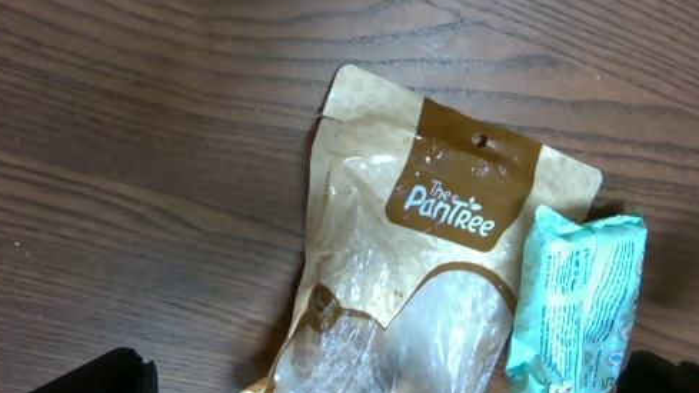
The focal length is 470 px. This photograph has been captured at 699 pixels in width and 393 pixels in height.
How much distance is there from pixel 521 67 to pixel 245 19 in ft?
0.437

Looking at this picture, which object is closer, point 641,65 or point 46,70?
point 46,70

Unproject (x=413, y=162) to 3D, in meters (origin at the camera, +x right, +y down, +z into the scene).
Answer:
(0.030, -0.016, 0.215)

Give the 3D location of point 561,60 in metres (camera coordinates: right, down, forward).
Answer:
(0.106, -0.068, 0.230)

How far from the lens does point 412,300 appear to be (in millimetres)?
225

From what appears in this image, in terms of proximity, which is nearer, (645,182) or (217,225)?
(217,225)

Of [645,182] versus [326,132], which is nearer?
[326,132]

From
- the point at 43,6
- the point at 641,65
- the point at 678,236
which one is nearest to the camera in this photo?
the point at 43,6

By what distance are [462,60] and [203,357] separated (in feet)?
0.665

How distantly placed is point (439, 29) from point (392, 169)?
0.071 meters

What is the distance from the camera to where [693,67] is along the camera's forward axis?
0.238 metres

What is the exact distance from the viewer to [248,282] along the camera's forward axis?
23.9 centimetres

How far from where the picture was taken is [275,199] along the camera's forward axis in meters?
0.231

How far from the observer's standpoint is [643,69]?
0.235 meters

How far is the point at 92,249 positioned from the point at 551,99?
9.40 inches

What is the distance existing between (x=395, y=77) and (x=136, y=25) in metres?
0.116

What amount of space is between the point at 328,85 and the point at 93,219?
0.419ft

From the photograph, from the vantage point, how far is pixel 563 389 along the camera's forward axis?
22.0 centimetres

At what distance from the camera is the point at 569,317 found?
0.218 metres

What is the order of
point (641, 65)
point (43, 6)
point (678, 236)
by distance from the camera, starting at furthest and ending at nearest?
point (678, 236) > point (641, 65) > point (43, 6)

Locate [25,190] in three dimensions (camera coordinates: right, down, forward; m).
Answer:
(-0.148, -0.002, 0.217)

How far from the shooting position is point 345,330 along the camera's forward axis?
0.215m

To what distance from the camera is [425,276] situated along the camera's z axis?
22.8cm
